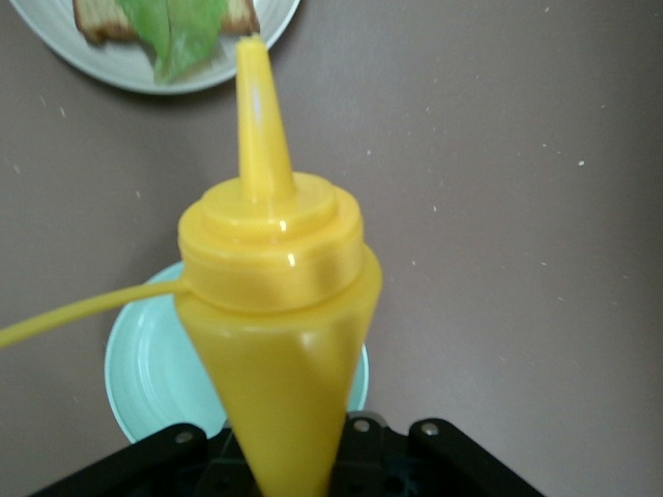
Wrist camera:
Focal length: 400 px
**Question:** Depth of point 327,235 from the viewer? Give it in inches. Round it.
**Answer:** Somewhere near 4 inches.

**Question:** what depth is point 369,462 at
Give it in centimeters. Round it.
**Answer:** 10 centimeters or so.

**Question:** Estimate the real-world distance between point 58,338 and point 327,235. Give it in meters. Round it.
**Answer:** 0.31 meters

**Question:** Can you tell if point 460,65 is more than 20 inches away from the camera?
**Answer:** No.

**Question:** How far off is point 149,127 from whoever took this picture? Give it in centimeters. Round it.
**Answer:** That's 29 centimeters.

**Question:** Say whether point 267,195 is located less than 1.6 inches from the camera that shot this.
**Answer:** No.

